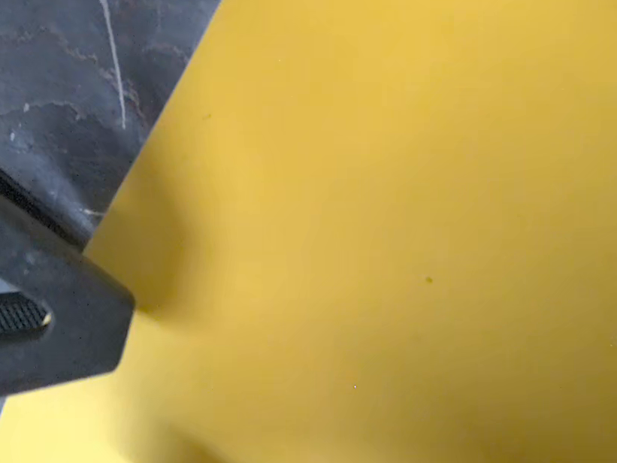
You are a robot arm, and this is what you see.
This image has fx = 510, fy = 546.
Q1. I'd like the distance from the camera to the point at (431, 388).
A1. Approximately 3.6 inches.

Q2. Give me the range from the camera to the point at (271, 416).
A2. Approximately 3.9 inches.

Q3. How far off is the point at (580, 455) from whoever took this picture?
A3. Approximately 3.3 inches.

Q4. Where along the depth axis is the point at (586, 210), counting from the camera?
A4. Approximately 3.3 inches.

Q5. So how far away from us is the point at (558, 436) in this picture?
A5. Approximately 3.3 inches.

